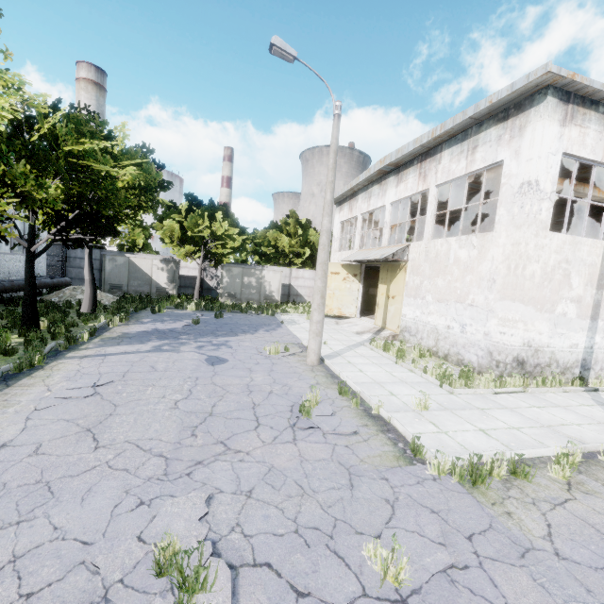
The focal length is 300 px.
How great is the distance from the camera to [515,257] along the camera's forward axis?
1034cm

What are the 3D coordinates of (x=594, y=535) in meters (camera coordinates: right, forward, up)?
(3.97, 4.11, -3.18)

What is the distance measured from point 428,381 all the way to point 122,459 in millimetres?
8862

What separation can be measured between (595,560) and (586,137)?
1249 cm

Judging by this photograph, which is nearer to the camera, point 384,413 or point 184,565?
point 184,565

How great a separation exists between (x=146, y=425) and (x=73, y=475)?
153cm

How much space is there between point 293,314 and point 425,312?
10749 millimetres

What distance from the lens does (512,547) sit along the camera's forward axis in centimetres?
379

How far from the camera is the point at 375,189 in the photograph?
20.4m

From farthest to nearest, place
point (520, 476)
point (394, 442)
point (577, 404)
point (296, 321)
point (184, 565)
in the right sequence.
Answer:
point (296, 321)
point (577, 404)
point (394, 442)
point (520, 476)
point (184, 565)

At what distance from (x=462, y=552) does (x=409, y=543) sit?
66cm

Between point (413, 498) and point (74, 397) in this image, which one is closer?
point (413, 498)

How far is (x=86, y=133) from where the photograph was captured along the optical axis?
10.2 meters

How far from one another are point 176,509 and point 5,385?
20.0 ft

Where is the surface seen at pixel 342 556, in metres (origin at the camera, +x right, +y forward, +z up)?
(0.45, 3.40, -2.87)

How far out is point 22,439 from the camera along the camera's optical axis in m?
5.03

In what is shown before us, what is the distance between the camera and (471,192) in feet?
70.4

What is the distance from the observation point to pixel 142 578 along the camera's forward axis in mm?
3008

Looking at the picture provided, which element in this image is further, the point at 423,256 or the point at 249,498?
the point at 423,256

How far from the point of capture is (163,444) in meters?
5.27

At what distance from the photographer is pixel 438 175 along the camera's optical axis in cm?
1441

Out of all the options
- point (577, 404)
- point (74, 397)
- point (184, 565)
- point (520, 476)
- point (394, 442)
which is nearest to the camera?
point (184, 565)

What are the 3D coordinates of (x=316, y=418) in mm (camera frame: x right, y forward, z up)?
(326, 6738, -2601)
